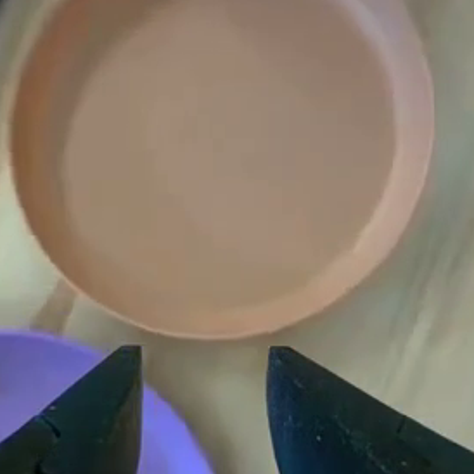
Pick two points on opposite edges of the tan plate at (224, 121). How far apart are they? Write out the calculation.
Real size ≈ 18.8 cm
Edges: (12, 148), (429, 148)
Size in the image = 429 - 12 = 417 px
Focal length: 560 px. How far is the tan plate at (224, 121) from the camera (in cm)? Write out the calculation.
Distance = focal length · real size / size in the image = 560 · 18.8 / 417 = 25.2 cm
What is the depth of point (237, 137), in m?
0.262
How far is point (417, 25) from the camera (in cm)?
25.1
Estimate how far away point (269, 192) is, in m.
0.258
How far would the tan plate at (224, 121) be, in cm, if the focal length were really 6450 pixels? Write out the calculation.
Distance = focal length · real size / size in the image = 6450 · 18.8 / 417 = 290.8 cm
